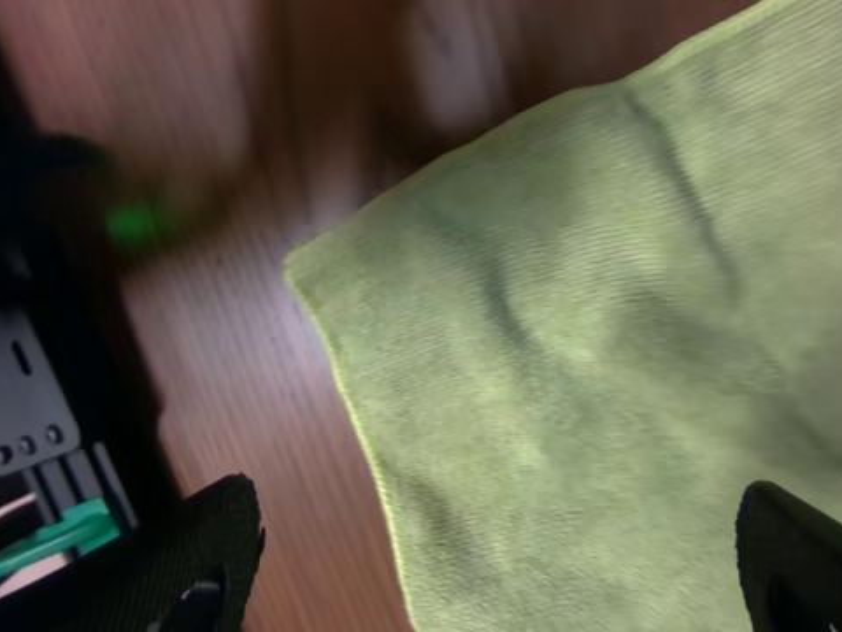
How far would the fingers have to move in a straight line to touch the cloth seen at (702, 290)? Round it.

12 centimeters

